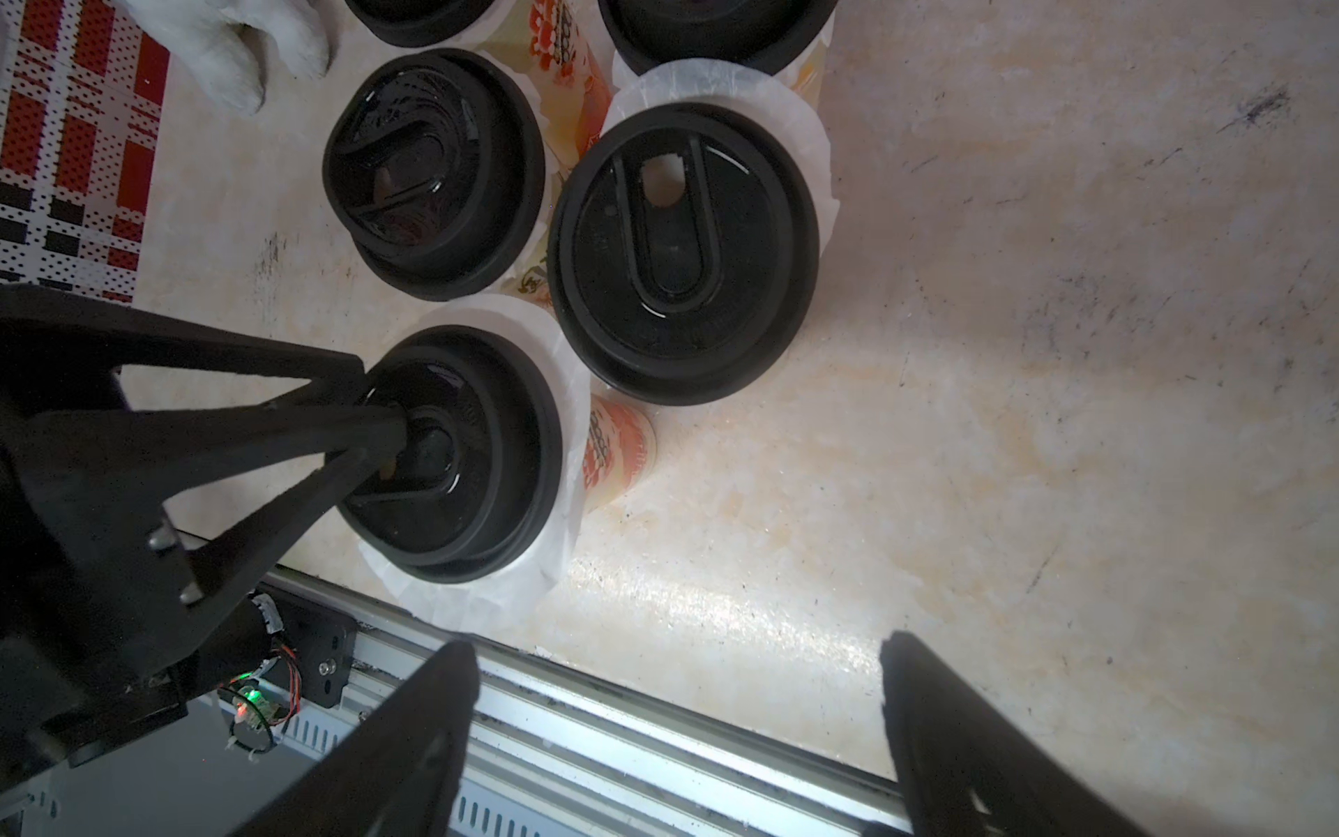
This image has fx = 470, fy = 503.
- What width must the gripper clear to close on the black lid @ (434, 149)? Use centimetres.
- 8 centimetres.
